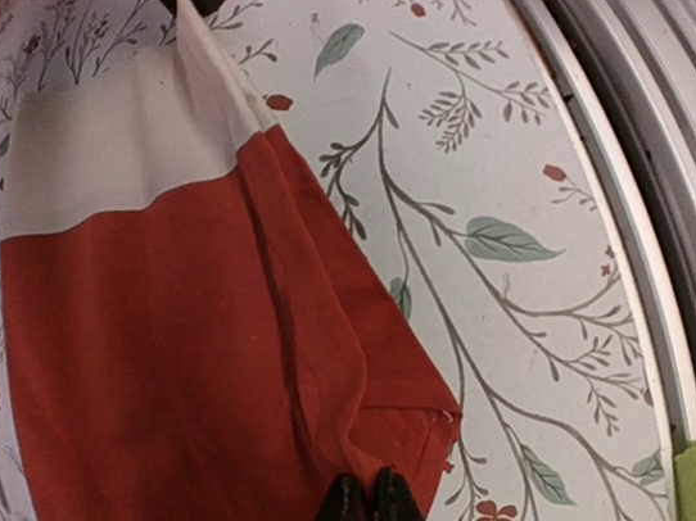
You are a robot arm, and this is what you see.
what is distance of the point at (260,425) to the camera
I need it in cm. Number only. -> 12.5
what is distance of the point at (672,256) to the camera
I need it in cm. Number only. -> 14.8
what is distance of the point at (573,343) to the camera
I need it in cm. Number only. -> 12.9
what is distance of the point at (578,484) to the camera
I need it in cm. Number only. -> 11.9
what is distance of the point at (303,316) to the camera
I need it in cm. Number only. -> 12.9
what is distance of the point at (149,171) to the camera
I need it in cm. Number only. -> 15.2
